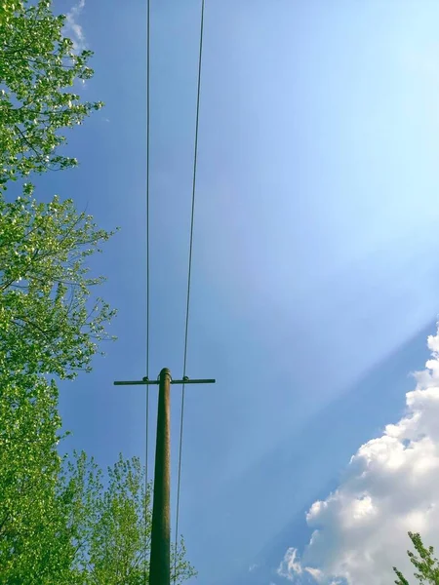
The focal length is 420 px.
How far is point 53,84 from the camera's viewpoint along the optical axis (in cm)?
1257

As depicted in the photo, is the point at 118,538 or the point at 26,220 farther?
the point at 118,538

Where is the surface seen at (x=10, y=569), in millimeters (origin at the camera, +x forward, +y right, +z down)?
(18562, -9216, 12224)

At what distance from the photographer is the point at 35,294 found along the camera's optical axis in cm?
1603

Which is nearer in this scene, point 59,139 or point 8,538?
point 59,139

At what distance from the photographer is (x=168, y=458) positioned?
343 inches

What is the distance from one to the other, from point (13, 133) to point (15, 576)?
18642mm

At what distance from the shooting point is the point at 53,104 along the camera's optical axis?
12.6 m

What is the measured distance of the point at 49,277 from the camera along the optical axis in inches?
611

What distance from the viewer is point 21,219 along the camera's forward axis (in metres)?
12.7

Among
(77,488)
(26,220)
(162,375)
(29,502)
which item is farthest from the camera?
(77,488)

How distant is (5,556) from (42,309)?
1319 centimetres

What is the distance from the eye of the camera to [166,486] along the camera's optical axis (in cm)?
812

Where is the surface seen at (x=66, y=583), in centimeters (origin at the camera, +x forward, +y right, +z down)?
(2108, -764, 1456)

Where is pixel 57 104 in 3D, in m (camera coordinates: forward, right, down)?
(12.67, -4.88, -5.65)

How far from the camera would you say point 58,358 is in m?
15.3

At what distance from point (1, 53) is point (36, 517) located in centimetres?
1896

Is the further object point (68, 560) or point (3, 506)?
point (68, 560)

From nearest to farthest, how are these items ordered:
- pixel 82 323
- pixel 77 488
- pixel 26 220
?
pixel 26 220
pixel 82 323
pixel 77 488

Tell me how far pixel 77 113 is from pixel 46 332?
25.1ft

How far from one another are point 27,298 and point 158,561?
11.1 m

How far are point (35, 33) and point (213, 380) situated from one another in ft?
37.3

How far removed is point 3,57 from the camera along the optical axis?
443 inches
